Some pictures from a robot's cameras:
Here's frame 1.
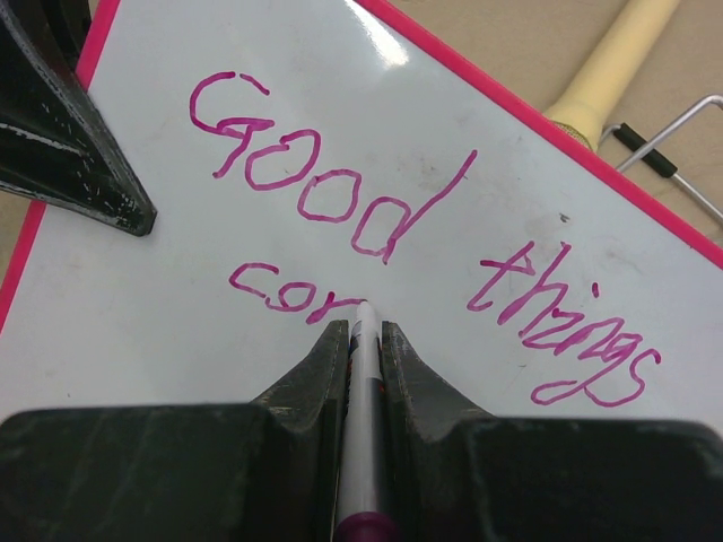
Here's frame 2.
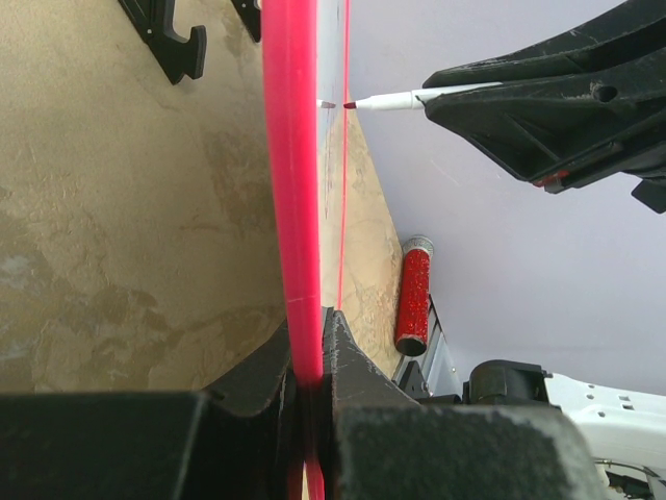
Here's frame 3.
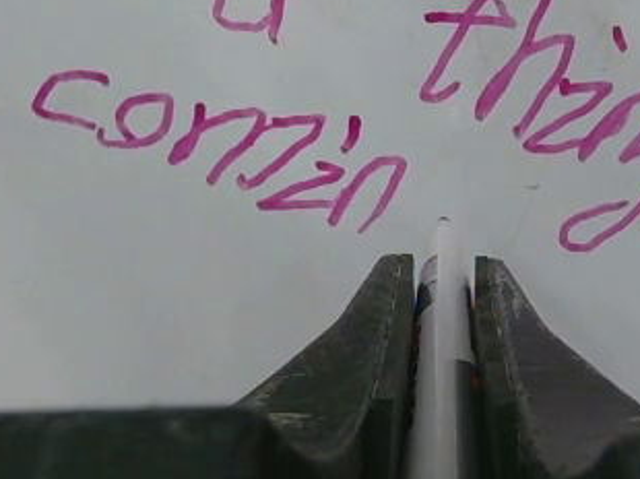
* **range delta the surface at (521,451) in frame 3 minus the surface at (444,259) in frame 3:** -8.2 centimetres
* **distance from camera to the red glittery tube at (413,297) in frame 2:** 56.5 centimetres
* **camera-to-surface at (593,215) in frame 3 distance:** 19.3 centimetres
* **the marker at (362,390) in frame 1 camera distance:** 10.5 centimetres
